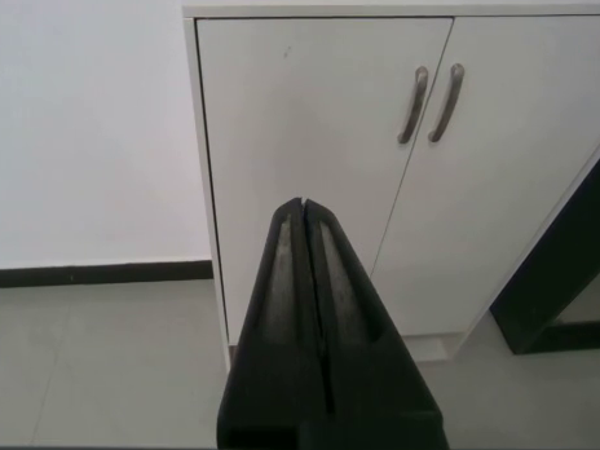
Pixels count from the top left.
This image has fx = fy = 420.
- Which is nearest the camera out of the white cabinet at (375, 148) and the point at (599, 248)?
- the white cabinet at (375, 148)
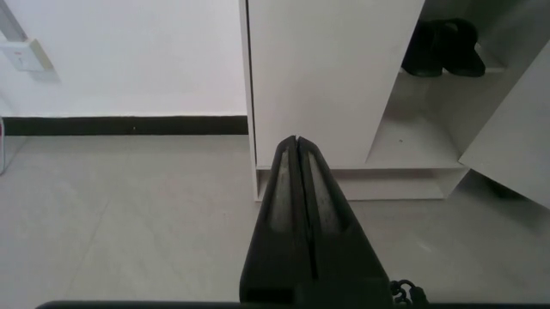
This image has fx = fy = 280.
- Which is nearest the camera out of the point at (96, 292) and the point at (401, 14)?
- the point at (401, 14)
